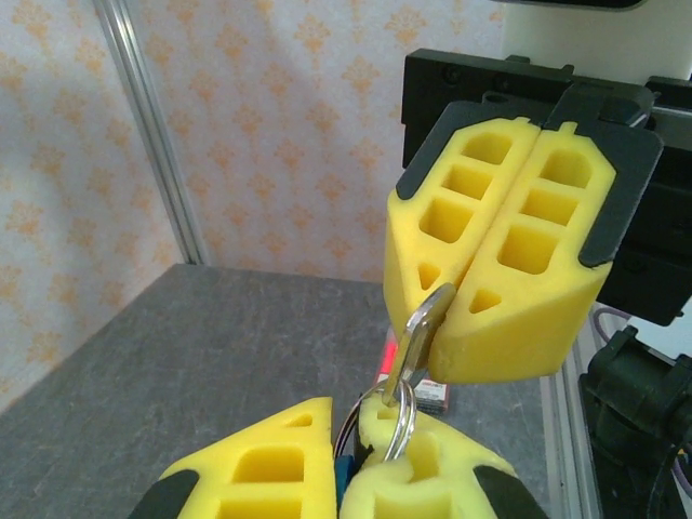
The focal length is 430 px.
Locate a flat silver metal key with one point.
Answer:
(422, 336)
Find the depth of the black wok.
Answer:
No black wok in view, so I can't say.
